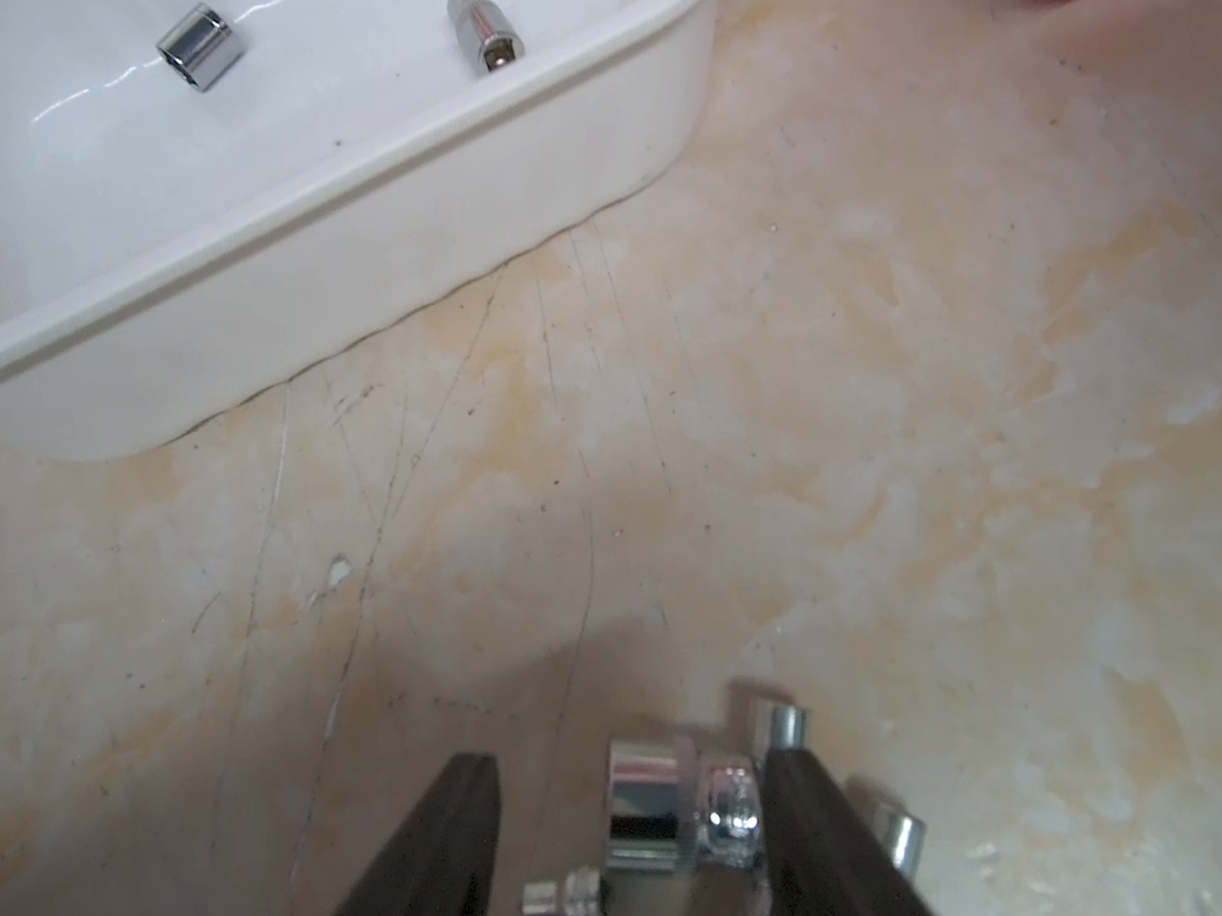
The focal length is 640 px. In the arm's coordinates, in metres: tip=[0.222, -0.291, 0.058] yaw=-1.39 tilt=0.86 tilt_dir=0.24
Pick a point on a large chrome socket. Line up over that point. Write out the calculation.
Large chrome socket: at (650, 807)
Going straight down, the gripper lands at: (638, 765)
Gap right in the picture ≈ 0.002 m
Gap up in the picture ≈ -0.007 m
Picture right, in the arm's axes = (cos(yaw), sin(yaw)) = (cos(-1.39), sin(-1.39)) = (0.180, -0.984)
Picture up, in the arm's axes = (-sin(yaw), cos(yaw)) = (0.984, 0.180)
Move = gap right * picture right + gap up * picture up = 0.002 * (0.180, -0.984) + (-0.007) * (0.984, 0.180) = (-0.007, -0.003) m
Goal = tip + move = (0.222, -0.291) + (-0.007, -0.003) = (0.215, -0.294) m
Distance to move = sqrt((-0.007)^2 + (-0.003)^2) = 0.008 m
Already lined up (within 0.02 m)? 0.008 < 0.02, so yes
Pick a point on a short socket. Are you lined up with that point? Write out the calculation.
Short socket: at (202, 48)
Going straight down, the gripper lands at: (638, 765)
Gap right in the picture ≈ -0.145 m
Gap up in the picture ≈ 0.201 m
Picture right, in the arm's axes = (cos(yaw), sin(yaw)) = (cos(-1.39), sin(-1.39)) = (0.180, -0.984)
Picture up, in the arm's axes = (-sin(yaw), cos(yaw)) = (0.984, 0.180)
Move = gap right * picture right + gap up * picture up = -0.145 * (0.180, -0.984) + 0.201 * (0.984, 0.180) = (0.172, 0.179) m
Goal = tip + move = (0.222, -0.291) + (0.172, 0.179) = (0.394, -0.112) m
Distance to move = sqrt(0.172^2 + 0.179^2) = 0.248 m
Lined up (within 0.02 m)? 0.248 >= 0.02, so no
